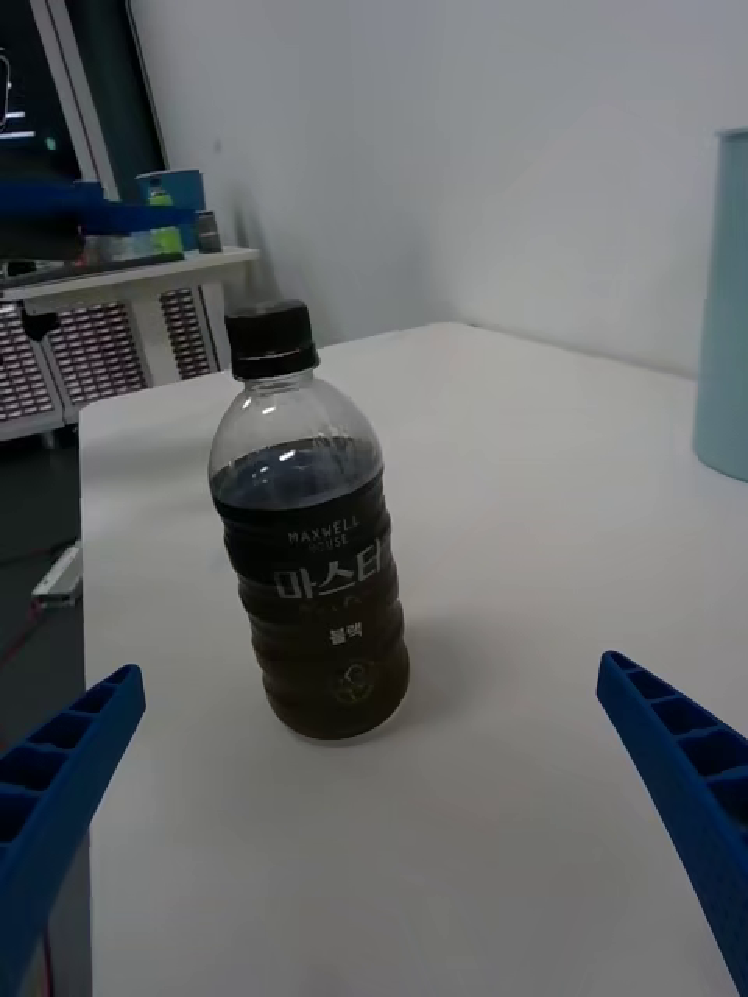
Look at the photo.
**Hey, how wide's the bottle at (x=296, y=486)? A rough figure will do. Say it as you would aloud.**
six centimetres

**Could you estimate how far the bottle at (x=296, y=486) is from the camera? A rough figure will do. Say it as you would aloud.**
twenty-one centimetres

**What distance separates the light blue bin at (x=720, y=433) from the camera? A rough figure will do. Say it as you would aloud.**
forty-four centimetres

